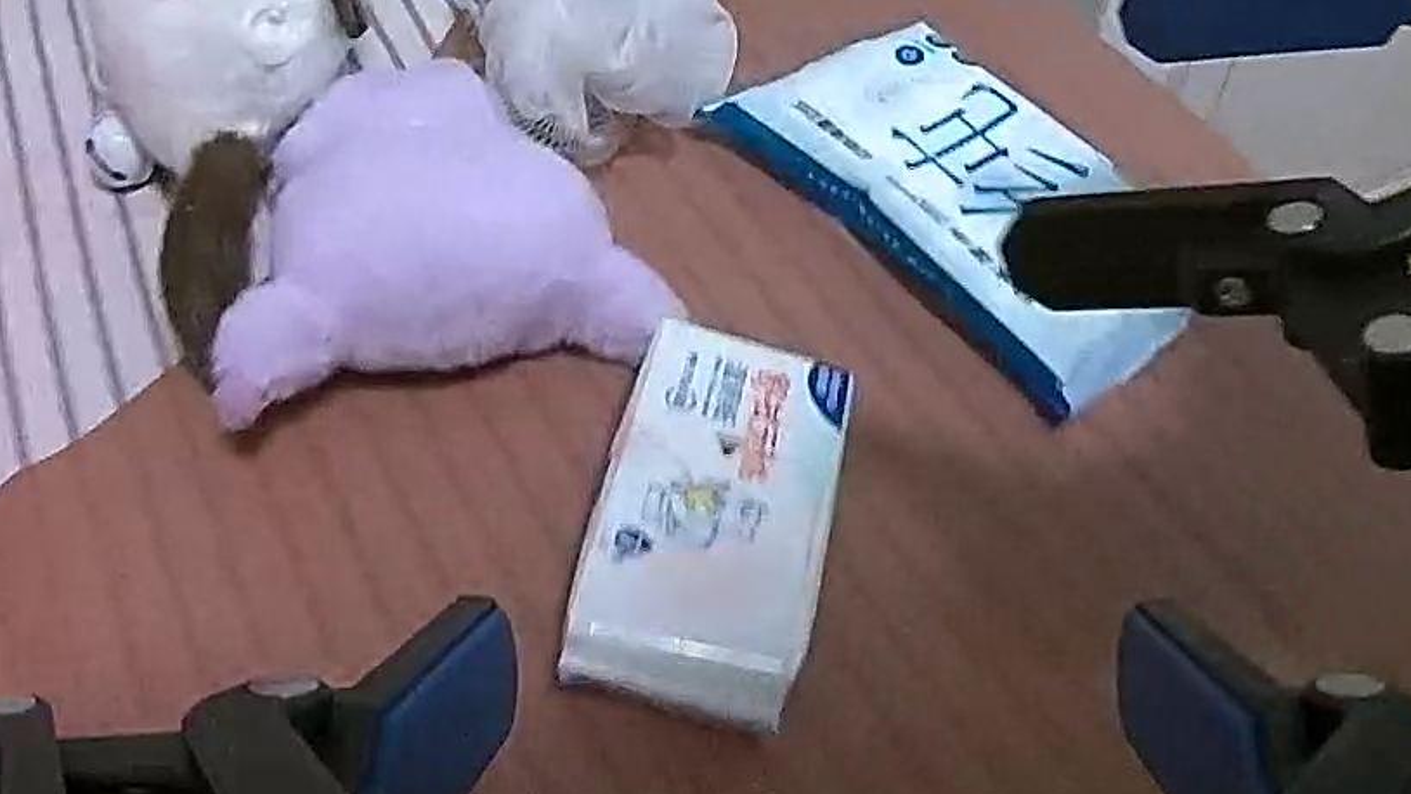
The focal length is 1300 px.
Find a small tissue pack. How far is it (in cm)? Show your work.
Location: (706, 536)
Edges: (600, 495), (823, 553)
Apparent span = √((823 - 600)² + (553 - 495)²) = 230 px
Physical span ≈ 4.3 cm
Depth = focal length · physical span / apparent span = 1300 · 4.3 / 230 = 24.3 cm
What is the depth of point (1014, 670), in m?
0.248
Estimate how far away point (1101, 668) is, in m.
0.251
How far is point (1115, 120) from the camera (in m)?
0.402
